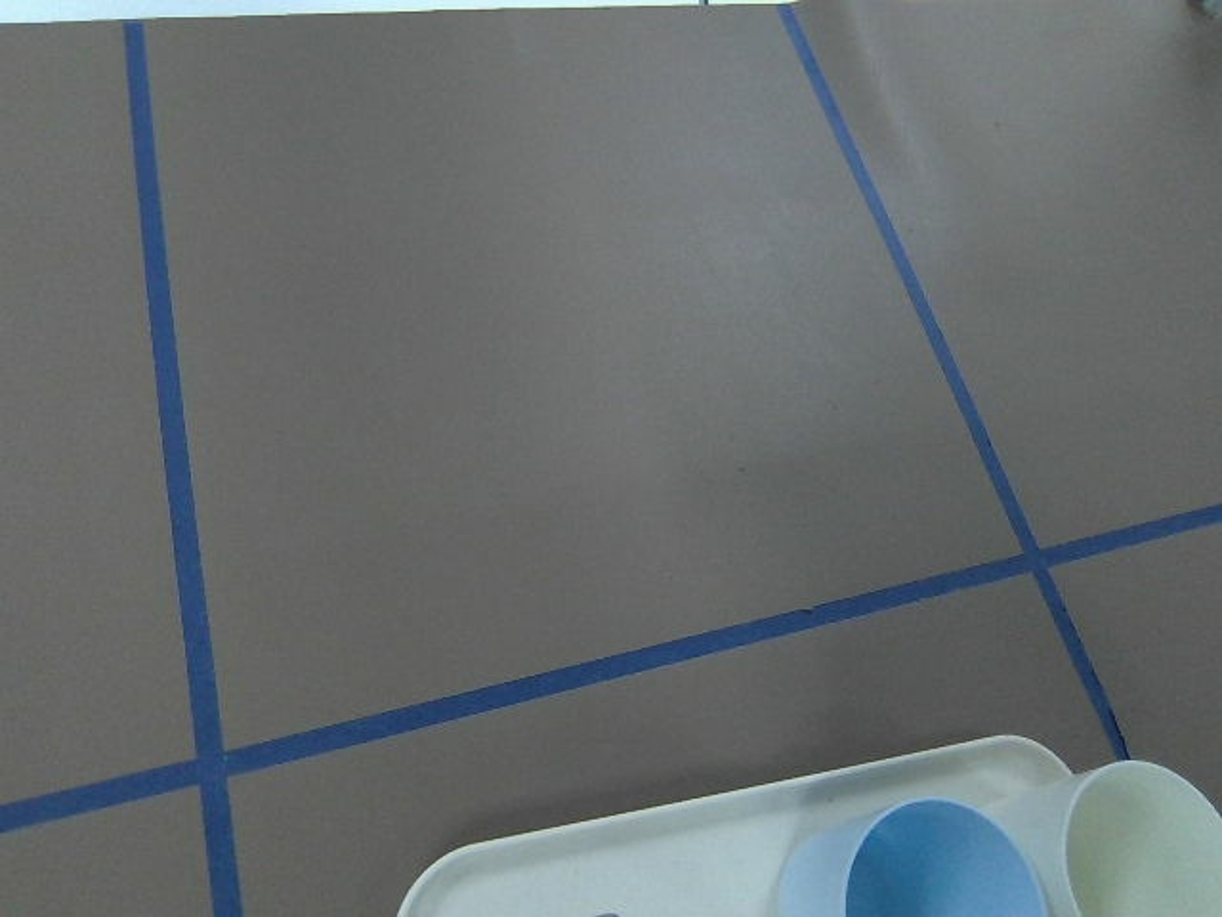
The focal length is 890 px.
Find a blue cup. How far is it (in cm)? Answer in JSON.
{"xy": [923, 858], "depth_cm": 35.0}
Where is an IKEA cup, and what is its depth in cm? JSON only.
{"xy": [1121, 839], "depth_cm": 36.0}
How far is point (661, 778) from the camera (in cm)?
38.0
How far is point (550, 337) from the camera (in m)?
0.455
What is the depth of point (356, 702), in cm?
36.7
